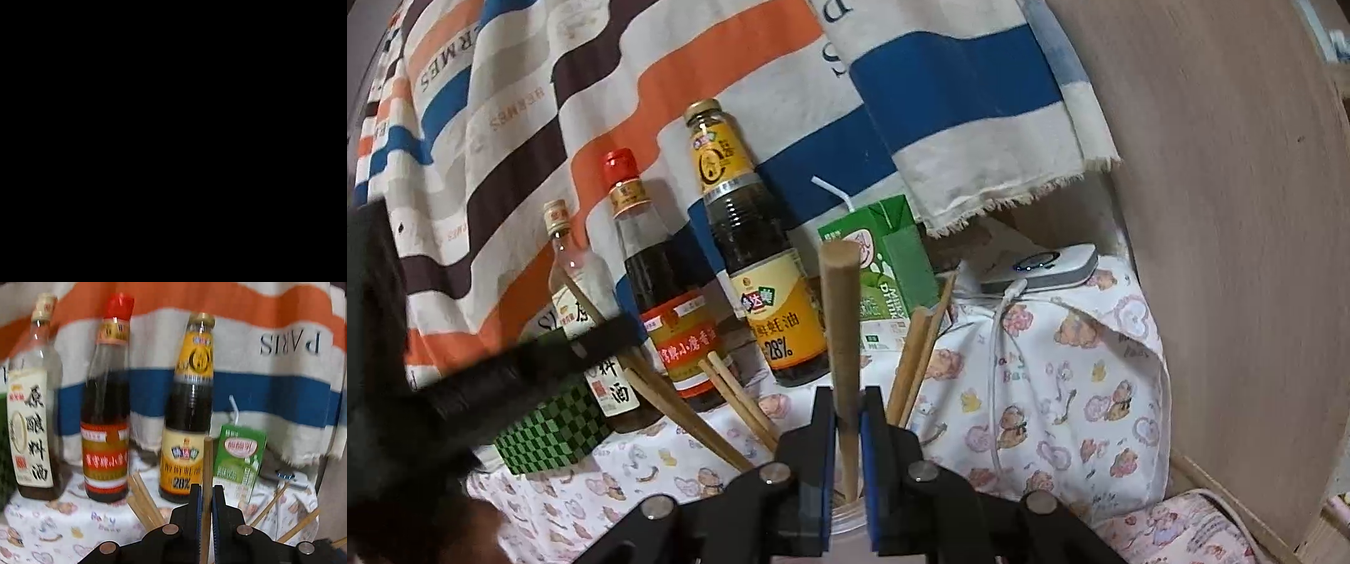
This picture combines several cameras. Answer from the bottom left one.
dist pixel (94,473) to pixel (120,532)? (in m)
0.078 m
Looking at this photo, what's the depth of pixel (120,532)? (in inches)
8.5 in
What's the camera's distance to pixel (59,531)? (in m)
0.193 m
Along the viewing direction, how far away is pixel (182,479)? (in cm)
24.4 cm
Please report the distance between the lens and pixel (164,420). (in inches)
10.0 in
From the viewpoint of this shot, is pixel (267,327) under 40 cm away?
yes
